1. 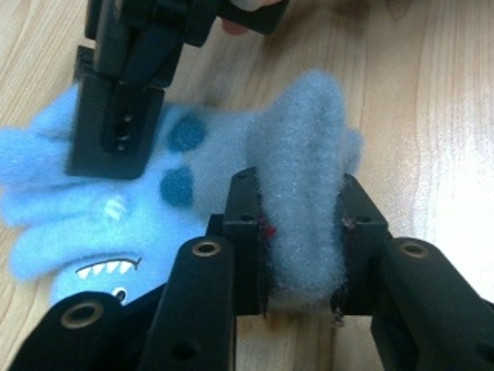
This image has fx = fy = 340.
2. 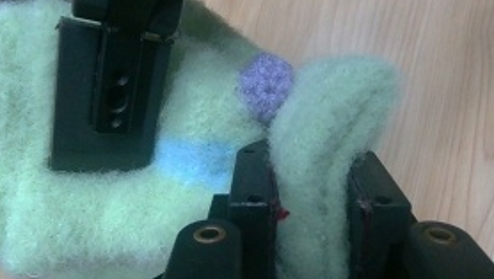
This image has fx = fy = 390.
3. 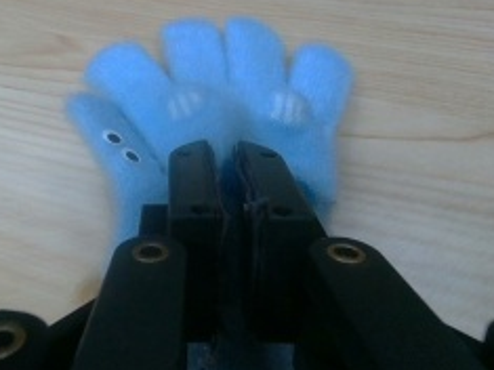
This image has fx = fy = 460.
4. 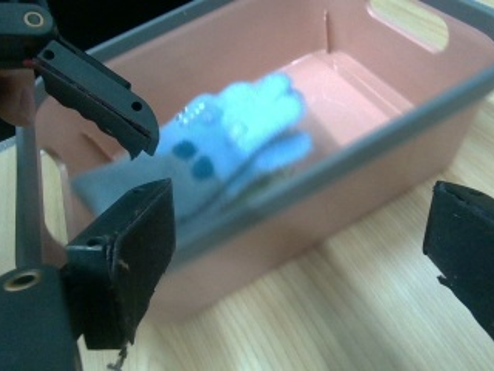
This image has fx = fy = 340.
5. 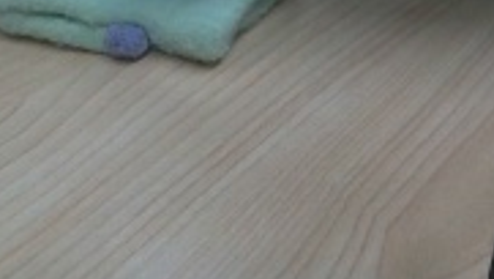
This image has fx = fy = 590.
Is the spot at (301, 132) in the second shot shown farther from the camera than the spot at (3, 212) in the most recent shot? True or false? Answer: False.
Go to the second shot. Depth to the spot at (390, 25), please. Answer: ~10.4 in.
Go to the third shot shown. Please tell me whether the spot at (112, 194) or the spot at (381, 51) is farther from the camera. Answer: The spot at (381, 51).
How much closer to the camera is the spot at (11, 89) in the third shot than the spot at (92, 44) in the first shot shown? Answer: 1.5 in.
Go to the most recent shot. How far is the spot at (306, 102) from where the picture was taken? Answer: ~7.8 in.
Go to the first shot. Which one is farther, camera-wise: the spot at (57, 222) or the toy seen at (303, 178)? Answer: The spot at (57, 222).
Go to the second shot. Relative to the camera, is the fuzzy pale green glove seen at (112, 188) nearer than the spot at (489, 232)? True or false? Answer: True.
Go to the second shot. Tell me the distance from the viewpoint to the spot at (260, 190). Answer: ~3.0 in.
